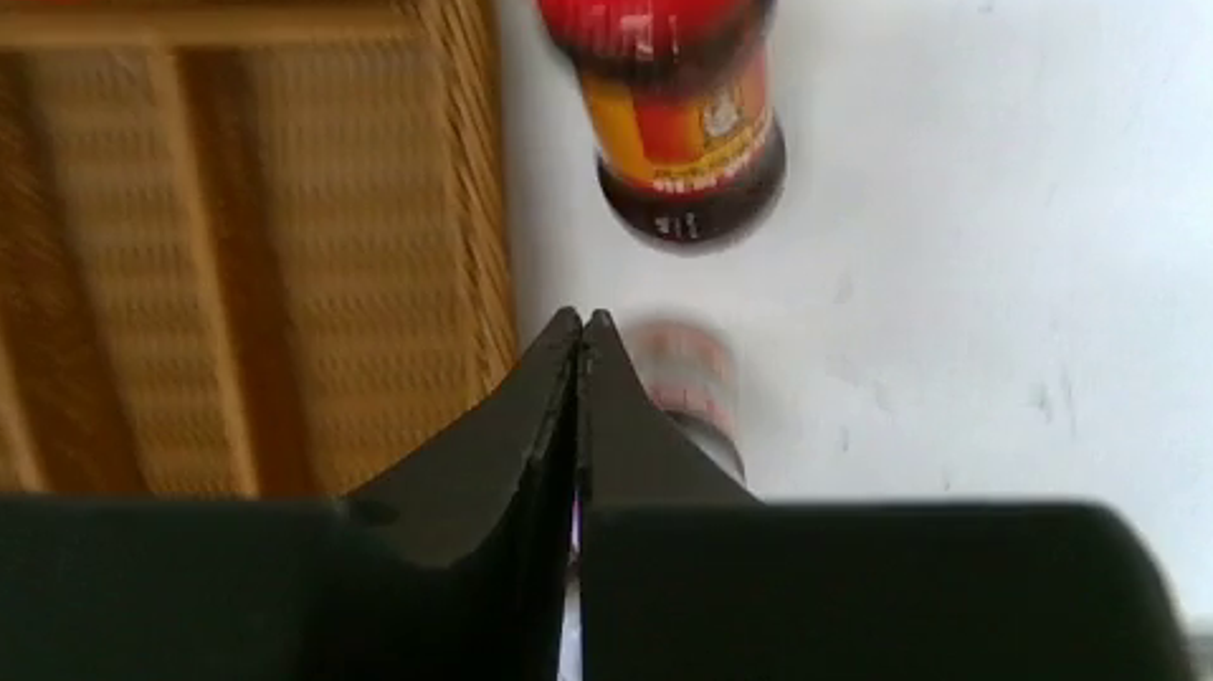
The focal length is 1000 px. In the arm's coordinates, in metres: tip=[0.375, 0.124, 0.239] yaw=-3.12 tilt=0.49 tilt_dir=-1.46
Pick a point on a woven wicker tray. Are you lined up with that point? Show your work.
Woven wicker tray: pixel (163, 234)
Where the gripper would land: (639, 19)
Error right in the image ≈ -0.191 m
Error up in the image ≈ -0.087 m
Image right, in the arm's axes = (cos(yaw), sin(yaw)) = (cos(-3.12), sin(-3.12)) = (-1.000, -0.022)
Image up, in the arm's axes = (-sin(yaw), cos(yaw)) = (0.022, -1.000)
Move = error right × image right + error up × image up = -0.191 × (-1.000, -0.022) + (-0.087) × (0.022, -1.000) = (0.189, 0.091) m
Goal = tip + move = (0.375, 0.124) + (0.189, 0.091) = (0.564, 0.215) m
Length of the move = √(0.189² + 0.091²) = 0.210 m
Lined up (within 0.02 m)? 0.210 ≥ 0.02, so no
